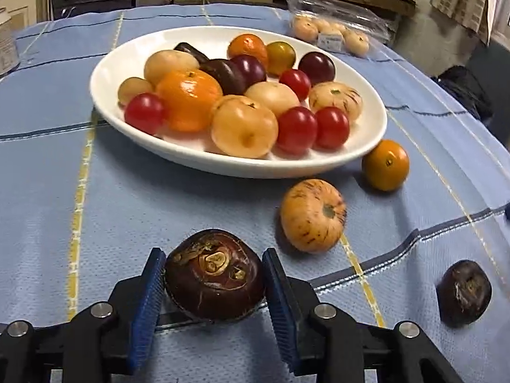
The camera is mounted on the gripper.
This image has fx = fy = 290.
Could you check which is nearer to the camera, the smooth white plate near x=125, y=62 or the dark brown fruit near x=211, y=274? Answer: The dark brown fruit, by the look of it.
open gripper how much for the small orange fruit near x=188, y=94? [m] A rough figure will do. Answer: Around 0.04 meters across.
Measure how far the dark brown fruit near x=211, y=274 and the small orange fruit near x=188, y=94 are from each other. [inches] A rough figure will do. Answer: approx 5 inches
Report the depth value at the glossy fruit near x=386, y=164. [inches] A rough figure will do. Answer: About 7 inches from the camera.
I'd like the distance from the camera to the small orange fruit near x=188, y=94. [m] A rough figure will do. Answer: Looks like 0.18 meters.
